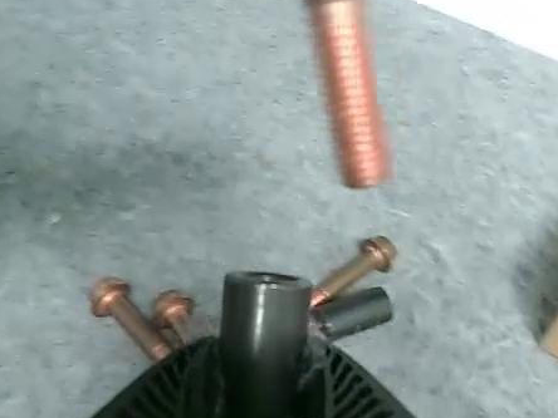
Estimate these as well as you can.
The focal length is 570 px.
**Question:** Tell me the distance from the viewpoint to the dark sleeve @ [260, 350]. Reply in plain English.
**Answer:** The camera is 0.113 metres from the dark sleeve @ [260, 350].

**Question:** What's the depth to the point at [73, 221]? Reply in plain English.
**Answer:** It's 0.304 metres away.

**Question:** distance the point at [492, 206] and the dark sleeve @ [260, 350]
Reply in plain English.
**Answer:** About 0.251 metres.

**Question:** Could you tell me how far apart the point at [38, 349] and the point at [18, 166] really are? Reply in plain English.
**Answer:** 0.131 metres

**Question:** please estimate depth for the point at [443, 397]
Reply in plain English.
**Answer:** Somewhere near 0.237 metres.

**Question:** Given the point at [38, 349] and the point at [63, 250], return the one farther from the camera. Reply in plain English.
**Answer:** The point at [63, 250] is farther.

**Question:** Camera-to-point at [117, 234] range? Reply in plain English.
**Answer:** Roughly 0.299 metres.

